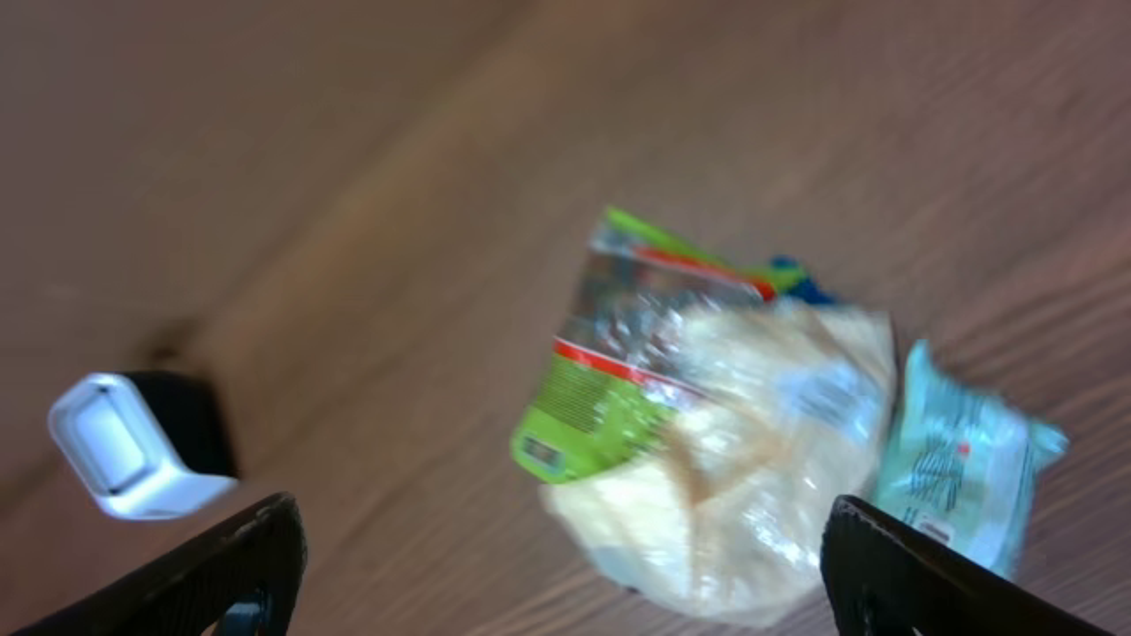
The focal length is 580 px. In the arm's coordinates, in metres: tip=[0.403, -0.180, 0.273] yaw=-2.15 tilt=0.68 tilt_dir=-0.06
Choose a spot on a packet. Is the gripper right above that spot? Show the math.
Packet: at (967, 456)
Spot straight below the gripper: (720, 441)
Error right in the image ≈ 0.116 m
Error up in the image ≈ -0.007 m
Image right, in the arm's axes = (cos(yaw), sin(yaw)) = (cos(-2.15), sin(-2.15)) = (-0.547, -0.837)
Image up, in the arm's axes = (-sin(yaw), cos(yaw)) = (0.837, -0.547)
Move = error right · image right + error up · image up = 0.116 · (-0.547, -0.837) + (-0.007) · (0.837, -0.547) = (-0.069, -0.093) m
Target = tip + move = (0.403, -0.180) + (-0.069, -0.093) = (0.334, -0.273) m
Distance to move = √((-0.069)² + (-0.093)²) = 0.116 m
Lined up (within 0.02 m)? 0.116 ≥ 0.02, so no
